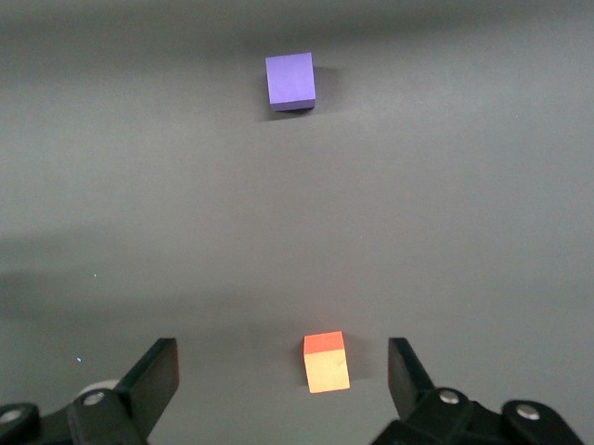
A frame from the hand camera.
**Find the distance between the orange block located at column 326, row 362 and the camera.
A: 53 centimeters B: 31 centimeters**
A

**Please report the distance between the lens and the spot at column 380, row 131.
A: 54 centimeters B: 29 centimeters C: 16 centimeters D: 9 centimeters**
A

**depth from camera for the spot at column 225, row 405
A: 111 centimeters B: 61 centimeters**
B

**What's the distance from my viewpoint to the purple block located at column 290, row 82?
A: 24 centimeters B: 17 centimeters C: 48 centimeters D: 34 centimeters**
C

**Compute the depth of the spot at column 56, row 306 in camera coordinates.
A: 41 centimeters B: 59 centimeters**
B

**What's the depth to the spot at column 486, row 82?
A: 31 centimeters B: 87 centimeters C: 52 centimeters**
C

